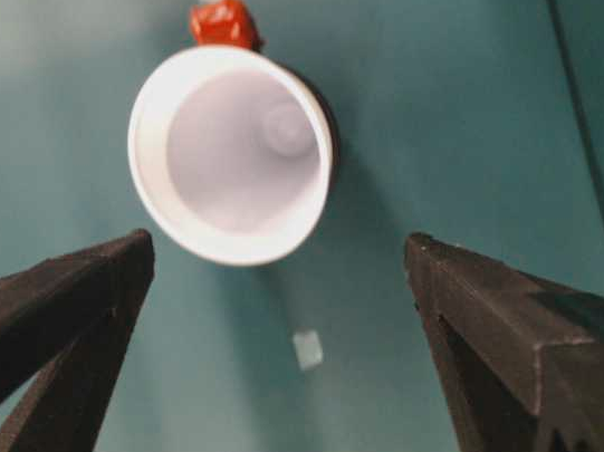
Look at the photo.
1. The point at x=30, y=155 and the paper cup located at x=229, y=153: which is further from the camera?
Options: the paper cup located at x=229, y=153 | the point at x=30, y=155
the point at x=30, y=155
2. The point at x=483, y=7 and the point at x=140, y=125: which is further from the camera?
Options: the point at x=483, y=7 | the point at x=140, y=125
the point at x=483, y=7
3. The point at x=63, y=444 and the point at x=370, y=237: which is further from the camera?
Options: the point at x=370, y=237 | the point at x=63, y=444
the point at x=370, y=237
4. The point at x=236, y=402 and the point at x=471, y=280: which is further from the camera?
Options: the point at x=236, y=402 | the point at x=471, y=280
the point at x=236, y=402
